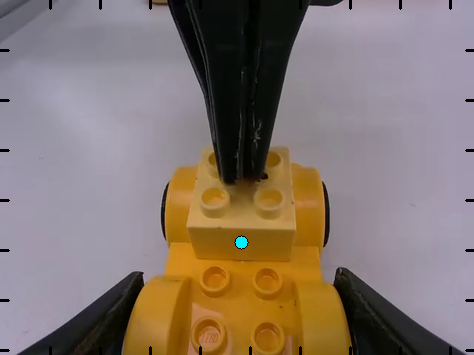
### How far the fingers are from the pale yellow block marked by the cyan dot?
The pale yellow block marked by the cyan dot is located 1.7cm from the end effector's fingertips.

